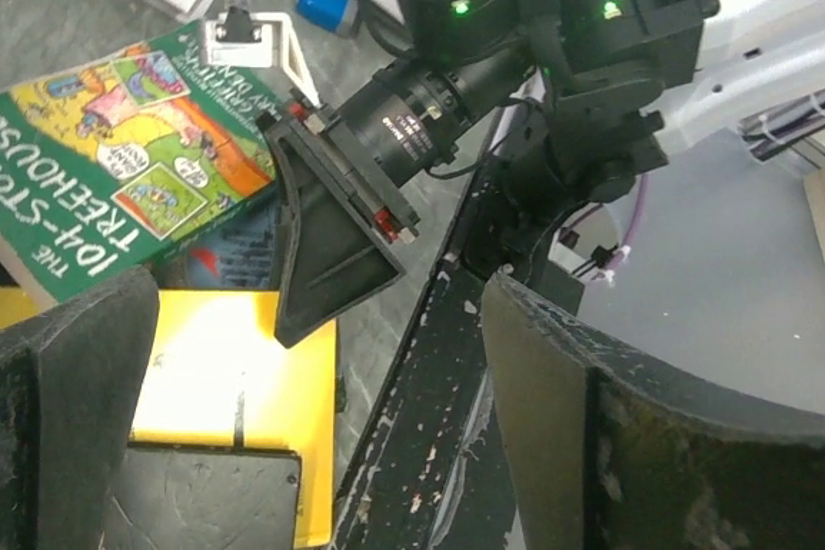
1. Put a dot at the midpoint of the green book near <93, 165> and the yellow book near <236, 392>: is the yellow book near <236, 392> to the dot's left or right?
right
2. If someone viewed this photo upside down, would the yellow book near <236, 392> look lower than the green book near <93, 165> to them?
no
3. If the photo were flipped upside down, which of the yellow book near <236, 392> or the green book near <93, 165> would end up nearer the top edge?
the yellow book
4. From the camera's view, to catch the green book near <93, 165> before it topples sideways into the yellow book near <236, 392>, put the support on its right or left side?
right
